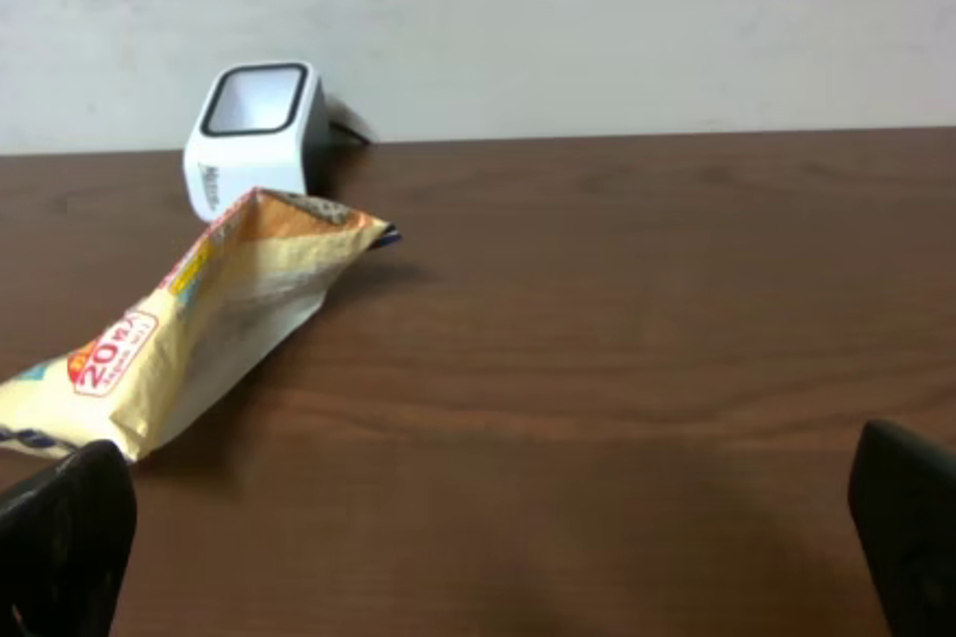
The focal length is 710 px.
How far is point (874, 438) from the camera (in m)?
0.091
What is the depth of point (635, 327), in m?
0.382
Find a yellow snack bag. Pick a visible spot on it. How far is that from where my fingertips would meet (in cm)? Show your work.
Where the fingertips would meet: at (476, 501), depth ≈ 9.5 cm
Yellow snack bag: at (129, 388), depth ≈ 27.9 cm
Forward = object depth - fingertip depth = 27.9 - 9.5 = 18.4 cm
Right of the fingertips ≈ -13.8 cm
Down from the fingertips ≈ 2.3 cm
Total distance = √(forward² + right² + down²) = √(18.4² + (-13.8)² + 2.3²) = 23.1 cm
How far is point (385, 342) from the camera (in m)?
0.390
